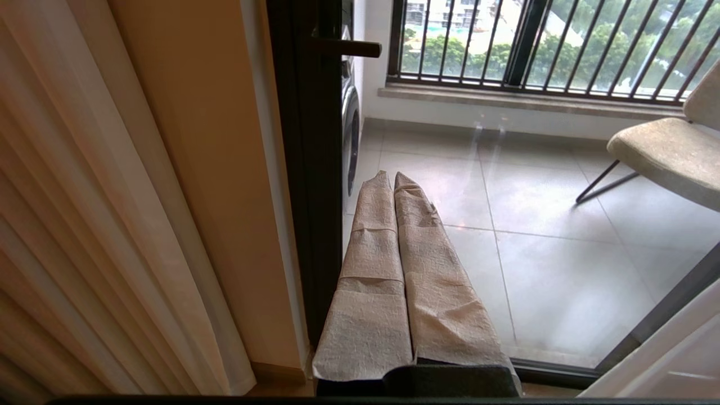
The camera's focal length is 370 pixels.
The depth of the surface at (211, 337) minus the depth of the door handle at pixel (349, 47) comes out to 328 millimetres.
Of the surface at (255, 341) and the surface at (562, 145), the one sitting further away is the surface at (562, 145).
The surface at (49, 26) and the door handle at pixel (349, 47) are 339 millimetres apart.
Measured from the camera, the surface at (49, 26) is 396 millimetres away.
